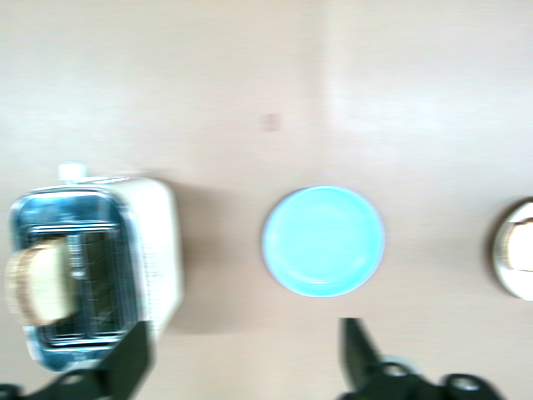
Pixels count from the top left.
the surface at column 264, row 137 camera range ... 22 in.
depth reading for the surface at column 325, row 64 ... 21 in.
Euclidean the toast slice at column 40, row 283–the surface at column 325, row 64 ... 20 in.
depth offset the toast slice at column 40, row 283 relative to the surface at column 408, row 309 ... -9 in.
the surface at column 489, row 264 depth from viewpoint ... 23 in.
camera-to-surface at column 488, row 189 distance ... 22 in.
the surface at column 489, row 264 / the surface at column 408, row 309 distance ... 7 in.
